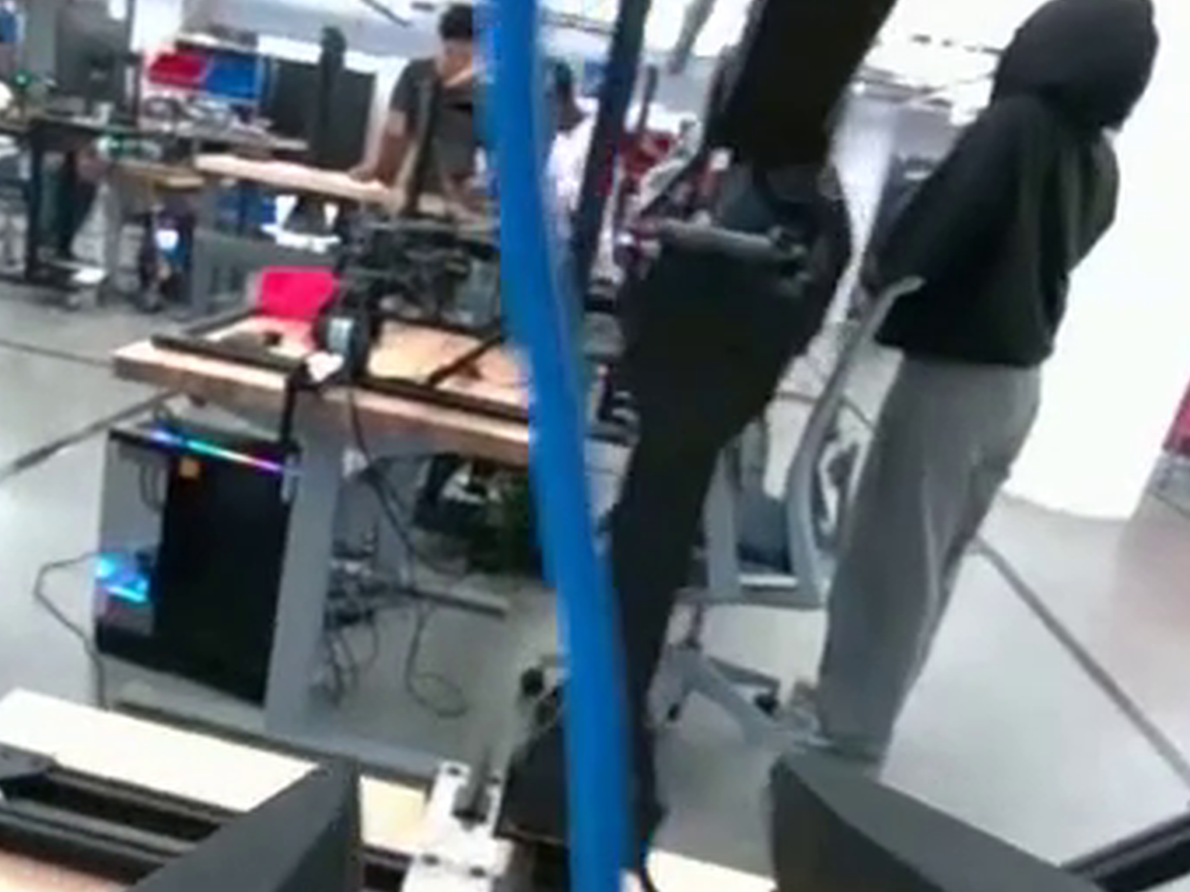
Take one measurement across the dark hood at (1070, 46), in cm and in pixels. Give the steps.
Physical size ≈ 24.0 cm
Endpoints: (1016, 32), (1148, 68)
Size in the image = √((1148 - 1016)² + (68 - 32)²) = 137 px
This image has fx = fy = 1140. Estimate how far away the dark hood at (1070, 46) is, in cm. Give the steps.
Depth = focal length × physical size / size in the image = 1140 × 24.0 / 137 = 199.7 cm
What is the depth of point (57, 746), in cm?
77.4
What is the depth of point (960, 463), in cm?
229.5
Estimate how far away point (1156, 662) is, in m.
3.856
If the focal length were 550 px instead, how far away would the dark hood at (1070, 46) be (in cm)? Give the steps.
Depth = focal length × physical size / size in the image = 550 × 24.0 / 137 = 96.4 cm
